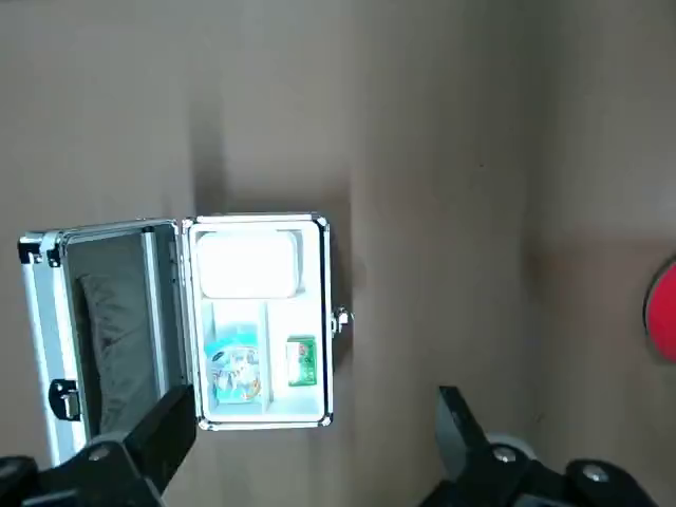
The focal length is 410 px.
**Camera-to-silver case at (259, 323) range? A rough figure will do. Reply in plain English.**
The camera sees the silver case at (259, 323) at a depth of 50cm.

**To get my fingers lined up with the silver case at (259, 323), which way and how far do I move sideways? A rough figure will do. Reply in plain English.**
With respect to the gripper tips, the lateral displacement of the silver case at (259, 323) is 9cm left.

